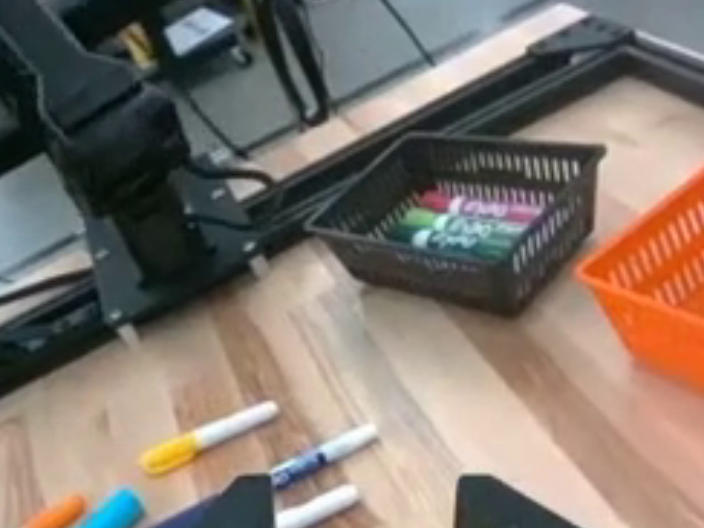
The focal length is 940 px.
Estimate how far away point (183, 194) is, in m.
0.748
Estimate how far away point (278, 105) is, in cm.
315.6
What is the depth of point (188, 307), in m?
0.684
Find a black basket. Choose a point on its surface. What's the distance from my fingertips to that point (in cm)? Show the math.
Where the fingertips would meet: at (365, 504), depth ≈ 10.9 cm
Black basket: at (491, 168), depth ≈ 59.4 cm
Forward = object depth - fingertip depth = 59.4 - 10.9 = 48.5 cm
Right of the fingertips ≈ 12.7 cm
Down from the fingertips ≈ -13.1 cm
Total distance = √(forward² + right² + down²) = √(48.5² + 12.7² + (-13.1)²) = 51.8 cm
